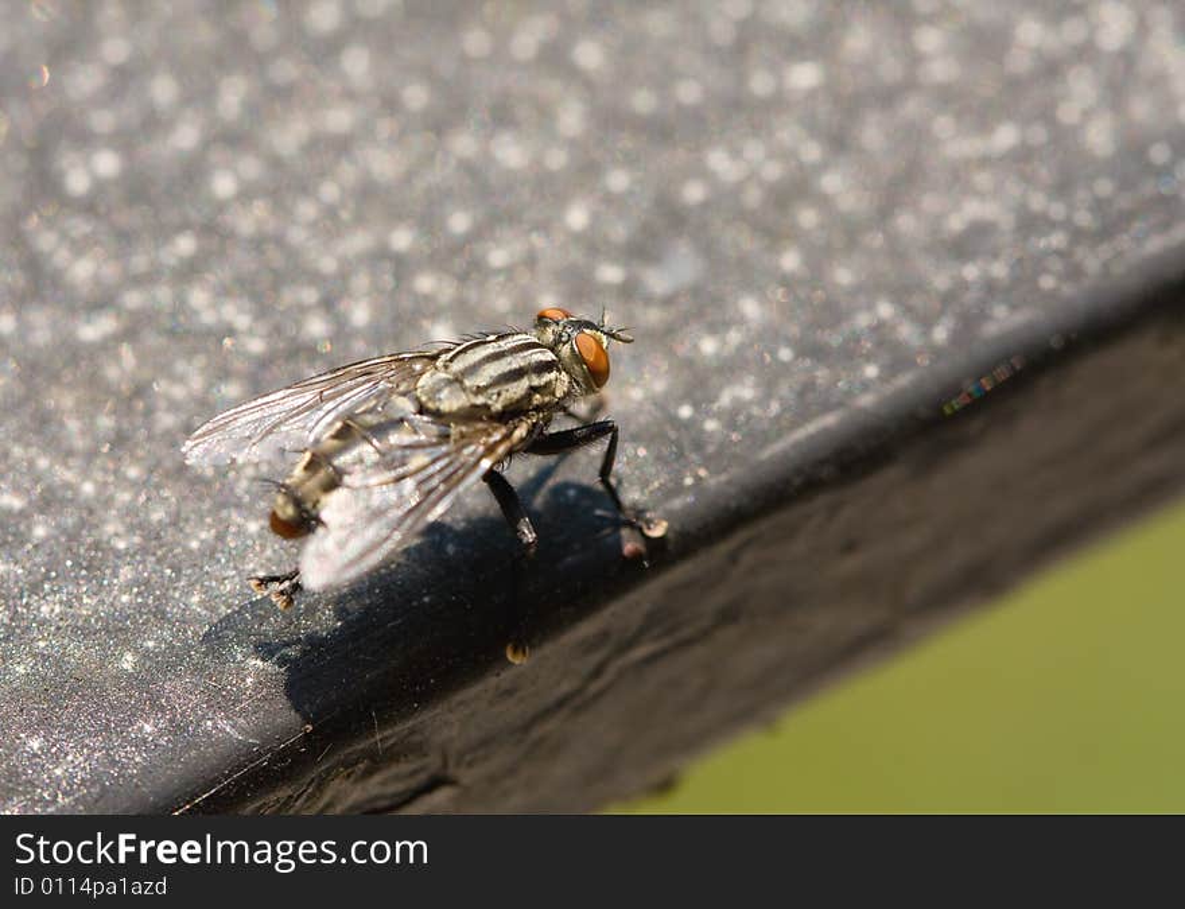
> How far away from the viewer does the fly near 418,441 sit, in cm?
Maybe 5.6 centimetres.
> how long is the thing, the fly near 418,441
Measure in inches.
About 0.5 inches, I think.
